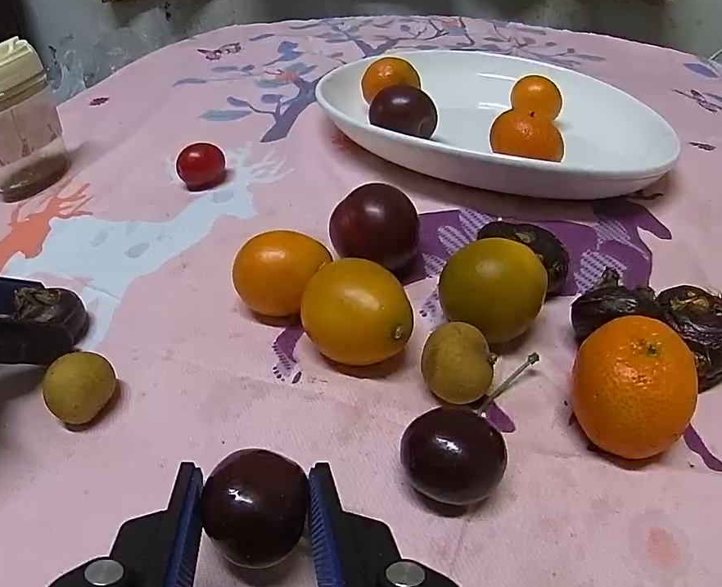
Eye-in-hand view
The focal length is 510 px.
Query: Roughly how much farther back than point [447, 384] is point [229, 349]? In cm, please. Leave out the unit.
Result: 2.9
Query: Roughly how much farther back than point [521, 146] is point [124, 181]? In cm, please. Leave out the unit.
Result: 5.0
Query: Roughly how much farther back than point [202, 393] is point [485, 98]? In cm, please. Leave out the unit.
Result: 22.2
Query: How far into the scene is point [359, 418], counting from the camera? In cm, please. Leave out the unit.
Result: 16.1
